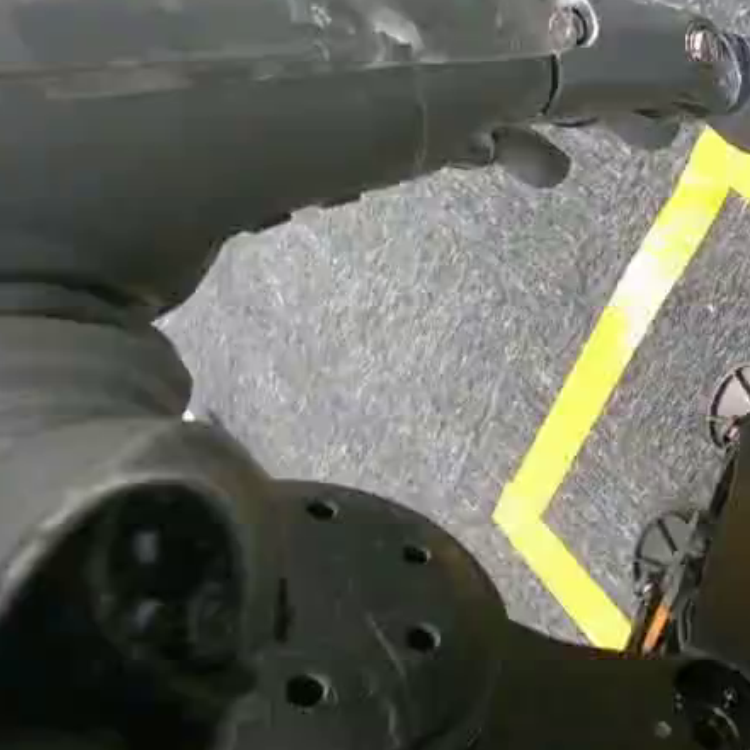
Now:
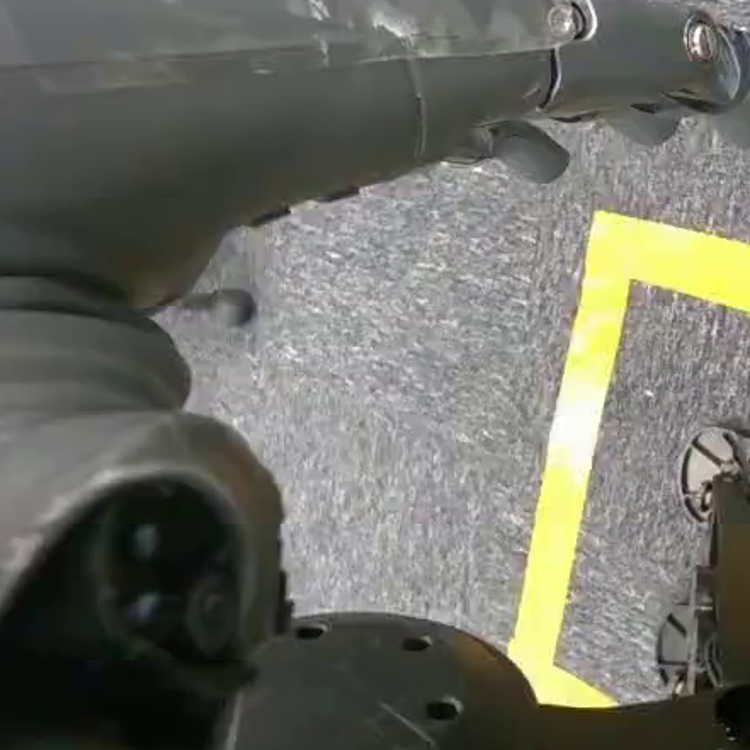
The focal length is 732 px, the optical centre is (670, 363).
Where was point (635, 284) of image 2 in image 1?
[732, 195]
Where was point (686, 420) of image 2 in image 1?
[737, 347]
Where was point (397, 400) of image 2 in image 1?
[467, 225]
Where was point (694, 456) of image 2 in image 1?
[733, 385]
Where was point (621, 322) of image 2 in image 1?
[707, 227]
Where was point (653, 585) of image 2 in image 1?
[653, 486]
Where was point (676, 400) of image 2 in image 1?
[733, 324]
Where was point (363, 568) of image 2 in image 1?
[394, 369]
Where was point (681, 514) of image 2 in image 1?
[701, 432]
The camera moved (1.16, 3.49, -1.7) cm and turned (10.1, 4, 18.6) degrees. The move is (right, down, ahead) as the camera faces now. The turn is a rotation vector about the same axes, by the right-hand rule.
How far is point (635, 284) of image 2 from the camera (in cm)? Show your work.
Match in image 1: (732, 195)
Lens distortion: small
Corrected for the turn = (732, 195) rotated by (-10.1, -4, -18.6) degrees = (646, 322)
Parallax in y = 322 − 284 = 38 px
Pixels from centre = 322 − 363 = -41 px
Depth = (focal length × move down − pixels from centre × move ahead) ÷ parallax = (732 × 3.49 − (-41) × (-1.7)) ÷ 38 = (2554.68 − 69.7) ÷ 38 = 2484.98 ÷ 38 = 65.4 cm
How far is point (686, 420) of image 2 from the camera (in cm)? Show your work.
Match in image 1: (737, 347)
Lens distortion: small
Corrected for the turn = (737, 347) rotated by (-10.1, -4, -18.6) degrees = (699, 462)
Parallax in y = 462 − 420 = 42 px
Pixels from centre = 462 − 363 = 99 px
Depth = (focal length × move down − pixels from centre × move ahead) ÷ parallax = (732 × 3.49 − 99 × (-1.7)) ÷ 42 = (2554.68 − (-168.3)) ÷ 42 = 2722.98 ÷ 42 = 64.8 cm
